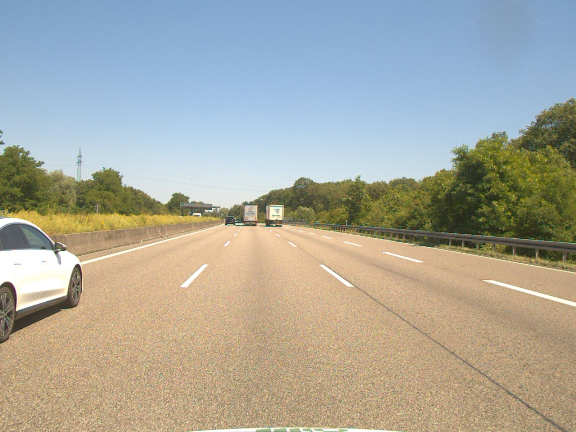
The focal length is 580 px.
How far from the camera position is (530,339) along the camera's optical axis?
24.6 ft

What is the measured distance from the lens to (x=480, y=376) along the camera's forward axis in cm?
570

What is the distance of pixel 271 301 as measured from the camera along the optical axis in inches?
415

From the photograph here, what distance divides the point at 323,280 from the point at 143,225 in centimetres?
2559

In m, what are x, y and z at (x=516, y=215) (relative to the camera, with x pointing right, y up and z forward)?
(11.81, 0.05, 30.36)

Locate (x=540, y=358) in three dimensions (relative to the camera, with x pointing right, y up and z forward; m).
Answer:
(2.78, -1.50, 6.50)

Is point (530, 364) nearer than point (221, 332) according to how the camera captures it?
Yes

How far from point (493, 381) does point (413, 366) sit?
811mm

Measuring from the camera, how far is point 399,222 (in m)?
47.6

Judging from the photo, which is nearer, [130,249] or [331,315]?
[331,315]

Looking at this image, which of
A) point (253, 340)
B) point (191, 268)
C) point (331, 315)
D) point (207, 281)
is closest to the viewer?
point (253, 340)

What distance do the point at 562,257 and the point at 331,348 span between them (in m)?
20.1

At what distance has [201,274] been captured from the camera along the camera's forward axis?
15223mm

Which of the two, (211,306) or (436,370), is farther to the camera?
(211,306)

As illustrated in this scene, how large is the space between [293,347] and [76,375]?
2.53 meters

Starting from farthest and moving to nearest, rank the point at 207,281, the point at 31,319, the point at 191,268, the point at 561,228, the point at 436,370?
the point at 561,228
the point at 191,268
the point at 207,281
the point at 31,319
the point at 436,370

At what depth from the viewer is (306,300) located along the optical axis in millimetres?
10761

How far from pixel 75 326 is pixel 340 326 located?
367 cm

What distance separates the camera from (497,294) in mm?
11999

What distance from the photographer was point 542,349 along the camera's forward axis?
702cm

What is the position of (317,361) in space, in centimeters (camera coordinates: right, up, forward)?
(31, -147, 617)

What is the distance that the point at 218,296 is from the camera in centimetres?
1124

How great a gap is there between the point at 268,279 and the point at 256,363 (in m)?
8.30
